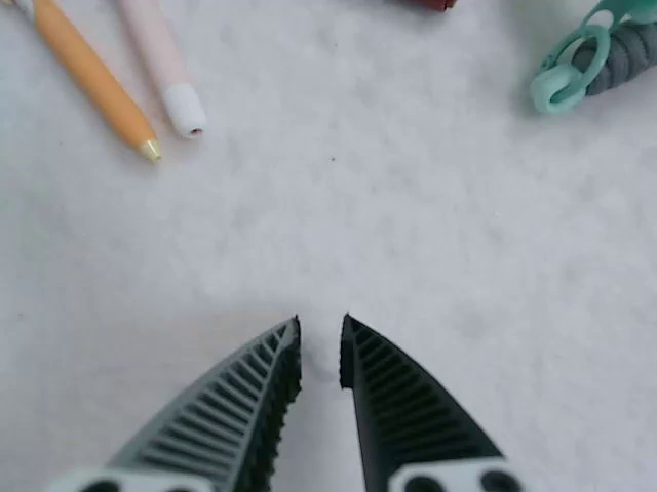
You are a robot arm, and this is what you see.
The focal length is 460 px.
is pixel (446, 417) further away than 6 cm from cam
yes
distance from pixel (93, 68) to pixel (391, 463)? Tell me briefly.
16.8 cm
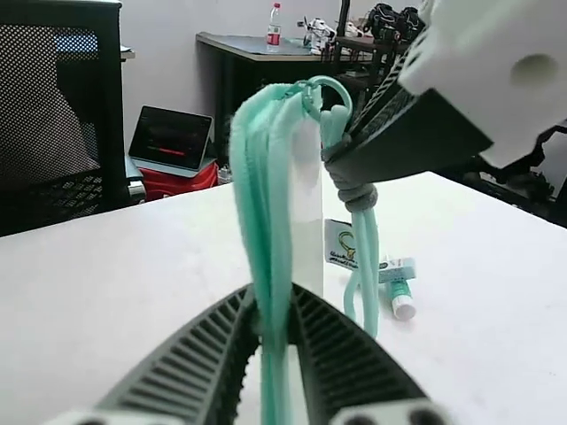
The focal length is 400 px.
is pixel (140, 347) further away than 70 cm from cam
no
distance from pixel (140, 347) to pixel (86, 259)? Tell me briefly.
13.9 cm
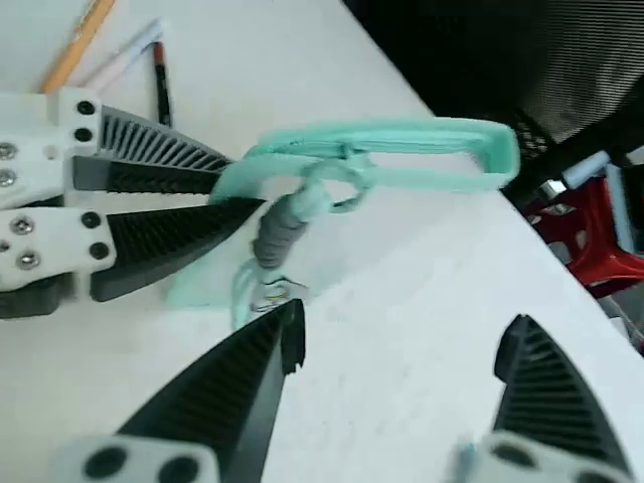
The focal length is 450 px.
is pixel (194, 53) further away than 90 cm from cam
no
distance from pixel (626, 219) to pixel (265, 434)? Tell me briefly.
128.9 cm
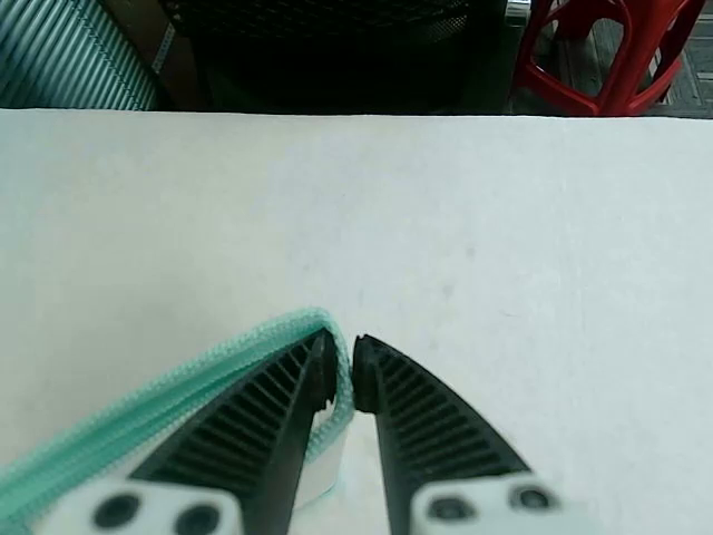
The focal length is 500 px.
is pixel (648, 19) further away than 75 cm from cam
yes
distance from pixel (481, 443) to pixel (323, 216)? Tell me briefly.
29.5 cm
